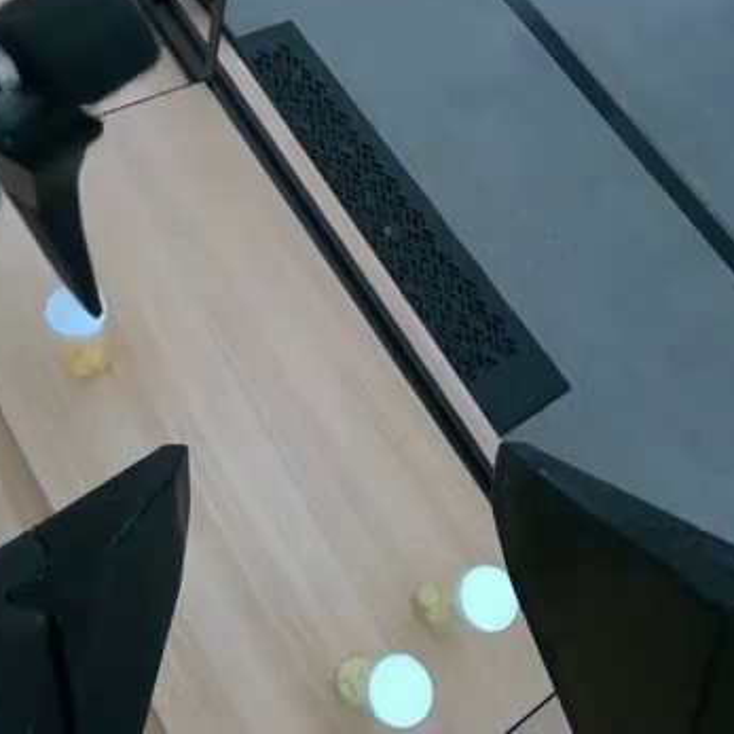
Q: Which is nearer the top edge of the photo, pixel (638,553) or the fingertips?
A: the fingertips
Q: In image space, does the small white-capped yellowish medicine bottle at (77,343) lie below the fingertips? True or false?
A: false
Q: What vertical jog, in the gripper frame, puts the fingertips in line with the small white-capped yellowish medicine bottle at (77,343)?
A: 2.6 inches down
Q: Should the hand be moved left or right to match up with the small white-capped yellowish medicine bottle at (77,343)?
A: left
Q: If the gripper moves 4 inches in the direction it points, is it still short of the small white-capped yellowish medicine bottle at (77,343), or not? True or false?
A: true
